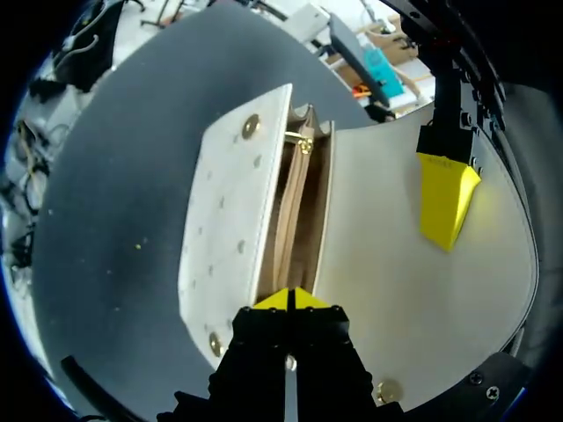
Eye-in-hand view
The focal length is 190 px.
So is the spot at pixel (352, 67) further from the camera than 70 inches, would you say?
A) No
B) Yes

A

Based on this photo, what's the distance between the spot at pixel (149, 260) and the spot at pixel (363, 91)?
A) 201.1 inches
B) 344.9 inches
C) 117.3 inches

C

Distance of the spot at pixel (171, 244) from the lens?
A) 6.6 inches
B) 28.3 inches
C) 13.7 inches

A

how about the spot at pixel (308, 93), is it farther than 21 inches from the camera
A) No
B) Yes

A

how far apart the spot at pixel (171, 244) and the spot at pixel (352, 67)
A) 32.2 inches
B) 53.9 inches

B

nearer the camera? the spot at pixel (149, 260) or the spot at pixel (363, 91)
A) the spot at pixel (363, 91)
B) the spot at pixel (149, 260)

B

